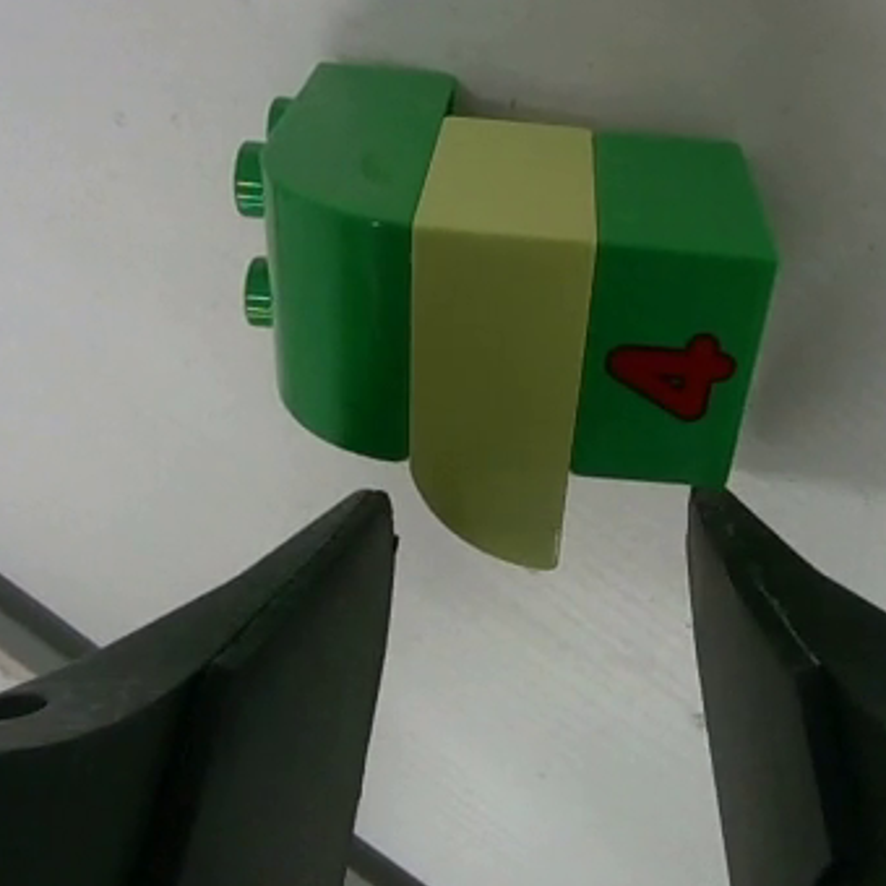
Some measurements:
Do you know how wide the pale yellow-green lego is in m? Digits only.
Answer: 0.018
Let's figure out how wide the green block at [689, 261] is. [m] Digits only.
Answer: 0.019
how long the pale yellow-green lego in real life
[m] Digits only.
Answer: 0.052
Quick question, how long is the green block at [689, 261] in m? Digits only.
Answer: 0.043
